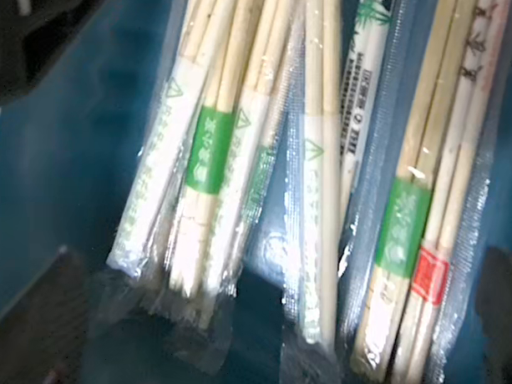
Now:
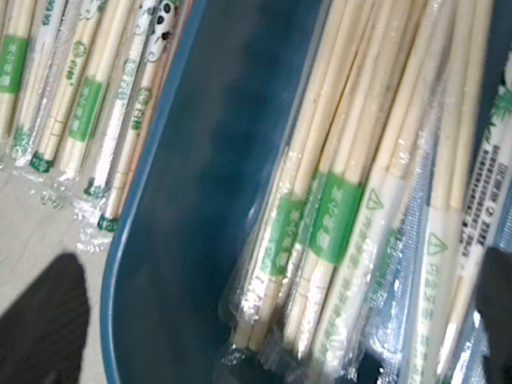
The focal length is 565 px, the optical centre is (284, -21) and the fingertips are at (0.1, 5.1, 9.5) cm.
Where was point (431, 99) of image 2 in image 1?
[295, 10]
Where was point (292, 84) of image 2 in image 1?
[166, 18]
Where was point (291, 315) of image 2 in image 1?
[176, 250]
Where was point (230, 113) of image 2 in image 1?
[116, 53]
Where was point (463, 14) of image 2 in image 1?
out of view
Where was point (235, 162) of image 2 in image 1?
[121, 101]
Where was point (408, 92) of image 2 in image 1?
[272, 8]
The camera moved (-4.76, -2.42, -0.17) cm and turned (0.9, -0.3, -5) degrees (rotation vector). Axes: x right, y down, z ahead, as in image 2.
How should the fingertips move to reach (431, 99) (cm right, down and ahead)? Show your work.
Match in image 1: (295, 10)
Lens distortion: small
With the camera's turn undone = (295, 10) rotated by (-0.9, 0.3, 5) degrees = (295, 20)
Disparity in x = 295 - 431 = -136 px
Pixels from centre = 295 - 284 = 11 px
Depth = (focal length * move right - pixels from centre * move ahead) / disparity = (565 * (-4.76) - 11 * (-0.17)) / (-136) = (-2689.4 - (-1.87)) / (-136) = -2687.53 / (-136) = 19.8 cm
Right of the camera ~ 5.2 cm
Down from the camera ~ 3.9 cm
Offset = (right, down, depth) - fingertips = (5.2, 3.9, 19.8) - (0.1, 5.1, 9.5) = (5.1, -1.2, 10.3) cm
Is that point where the fingertips would close? no
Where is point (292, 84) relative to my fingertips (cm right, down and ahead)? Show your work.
Match in image 1: (166, 18)
Lens distortion: small
With the camera's turn undone = (166, 18) rotated by (-0.9, 0.3, 5) degrees = (166, 17)
Disparity in x = 166 - 292 = -126 px
Pixels from centre = 166 - 284 = -118 px
Depth = (focal length * move right - pixels from centre * move ahead) / disparity = (565 * (-4.76) - (-118) * (-0.17)) / (-126) = (-2689.4 - 20.06) / (-126) = -2709.46 / (-126) = 21.5 cm
Right of the camera ~ 0.3 cm
Down from the camera ~ 3.7 cm
Offset = (right, down, depth) - fingertips = (0.3, 3.7, 21.5) - (0.1, 5.1, 9.5) = (0.2, -1.4, 12.0) cm
Is that point where the fingertips would close? no
